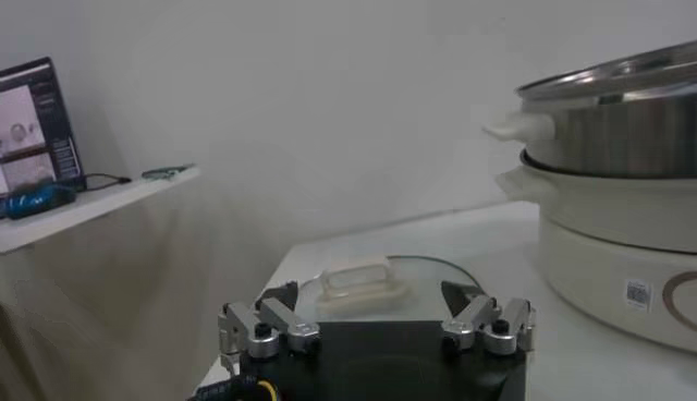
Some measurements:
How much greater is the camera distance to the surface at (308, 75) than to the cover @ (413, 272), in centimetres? 16.1
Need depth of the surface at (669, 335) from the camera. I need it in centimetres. 27.1
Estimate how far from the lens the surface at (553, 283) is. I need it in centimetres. 37.4
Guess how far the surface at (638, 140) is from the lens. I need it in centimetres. 24.4
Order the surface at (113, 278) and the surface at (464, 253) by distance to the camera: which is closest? surface at (464, 253)
